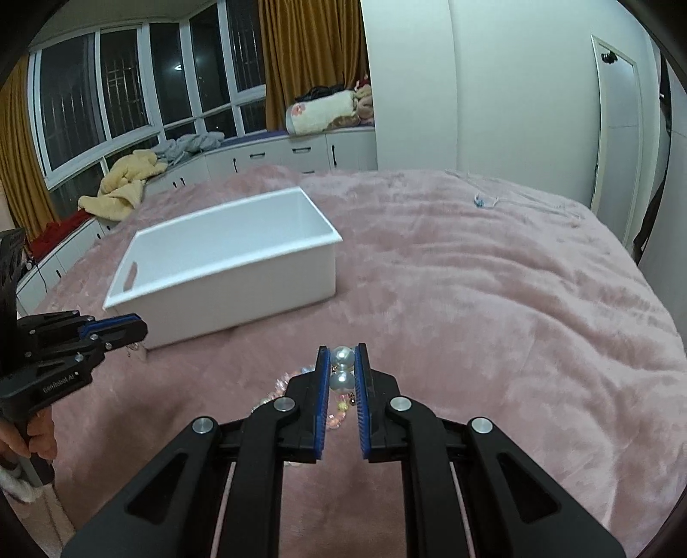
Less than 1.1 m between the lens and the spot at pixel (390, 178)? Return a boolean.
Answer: true
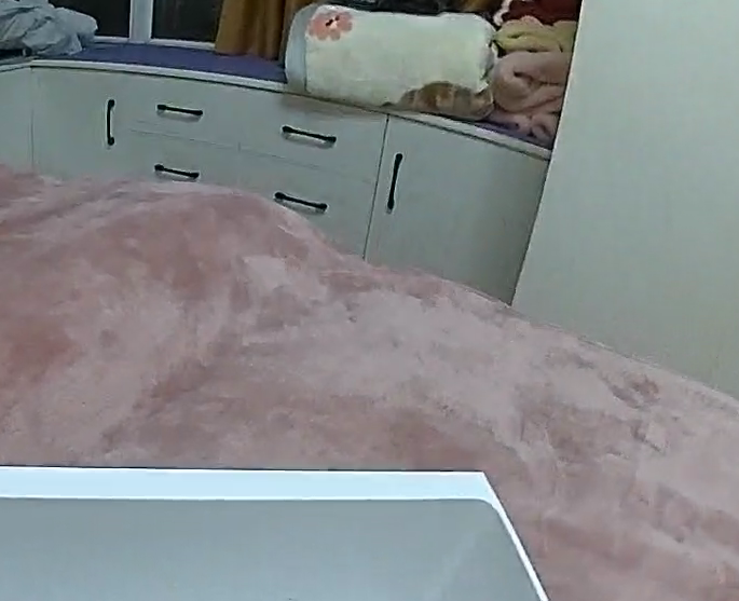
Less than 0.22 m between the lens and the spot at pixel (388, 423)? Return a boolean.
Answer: false
